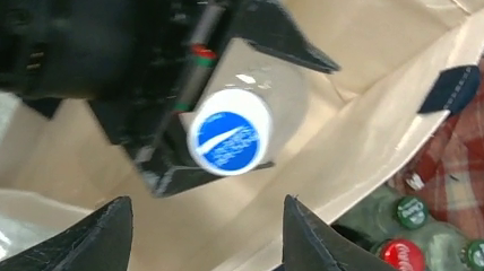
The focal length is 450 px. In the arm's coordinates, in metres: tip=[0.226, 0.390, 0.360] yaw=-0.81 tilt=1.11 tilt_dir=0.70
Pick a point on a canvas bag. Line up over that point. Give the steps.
Canvas bag: pixel (383, 8)
Going straight down, the gripper lands at: (183, 243)
Offset right in the picture ≈ 0.157 m
Offset up in the picture ≈ 0.184 m
Picture right, in the arm's axes = (cos(yaw), sin(yaw)) = (cos(-0.81), sin(-0.81)) = (0.689, -0.724)
Picture up, in the arm's axes = (-sin(yaw), cos(yaw)) = (0.724, 0.689)
Move = offset right * picture right + offset up * picture up = 0.157 * (0.689, -0.724) + 0.184 * (0.724, 0.689) = (0.241, 0.013) m
Target = tip + move = (0.226, 0.390) + (0.241, 0.013) = (0.467, 0.403) m
Distance to move = sqrt(0.241^2 + 0.013^2) = 0.241 m
Lined up to begin with (within 0.02 m)? 0.241 >= 0.02, so no
